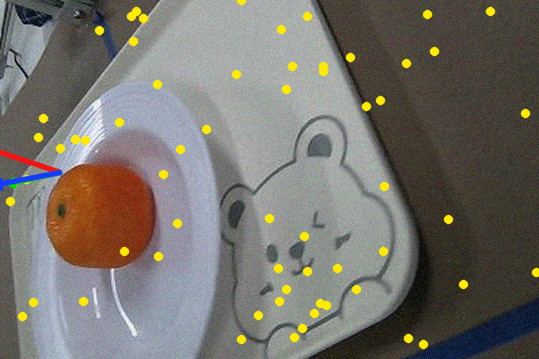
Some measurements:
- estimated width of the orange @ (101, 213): 71 mm
